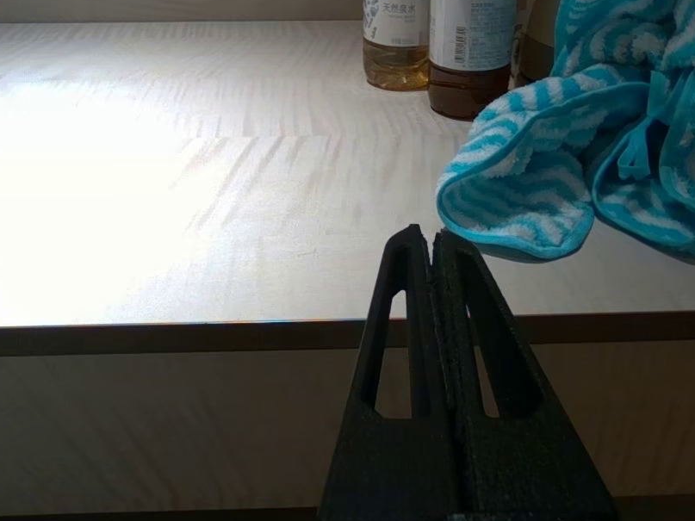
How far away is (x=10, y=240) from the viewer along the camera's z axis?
1.072 feet

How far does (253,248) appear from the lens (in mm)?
312

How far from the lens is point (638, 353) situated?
0.271 meters

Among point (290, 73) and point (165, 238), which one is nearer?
point (165, 238)

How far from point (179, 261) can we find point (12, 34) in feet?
1.762

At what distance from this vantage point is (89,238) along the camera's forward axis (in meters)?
0.327

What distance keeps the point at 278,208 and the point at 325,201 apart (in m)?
0.030

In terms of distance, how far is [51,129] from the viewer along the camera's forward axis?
1.474ft

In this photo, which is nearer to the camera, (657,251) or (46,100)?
(657,251)

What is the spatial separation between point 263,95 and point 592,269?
1.077ft

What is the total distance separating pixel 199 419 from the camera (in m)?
0.307

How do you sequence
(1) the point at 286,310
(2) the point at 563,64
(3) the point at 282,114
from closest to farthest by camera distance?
(1) the point at 286,310 < (2) the point at 563,64 < (3) the point at 282,114

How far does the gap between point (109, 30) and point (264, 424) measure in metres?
0.561

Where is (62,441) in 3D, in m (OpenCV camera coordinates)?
(-0.160, 0.102, 0.319)

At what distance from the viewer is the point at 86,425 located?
31.0 cm

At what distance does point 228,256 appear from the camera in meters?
0.307

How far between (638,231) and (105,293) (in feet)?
0.949

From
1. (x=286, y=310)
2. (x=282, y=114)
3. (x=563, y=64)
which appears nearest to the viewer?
(x=286, y=310)

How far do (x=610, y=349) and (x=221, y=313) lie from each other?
0.194 meters

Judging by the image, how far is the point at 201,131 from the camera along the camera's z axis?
0.439 m

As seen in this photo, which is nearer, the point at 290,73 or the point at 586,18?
the point at 586,18

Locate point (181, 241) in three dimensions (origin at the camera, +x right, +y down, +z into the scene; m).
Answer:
(-0.094, -0.011, 0.321)

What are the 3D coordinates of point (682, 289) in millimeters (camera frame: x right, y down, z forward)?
(172, 15, 270)
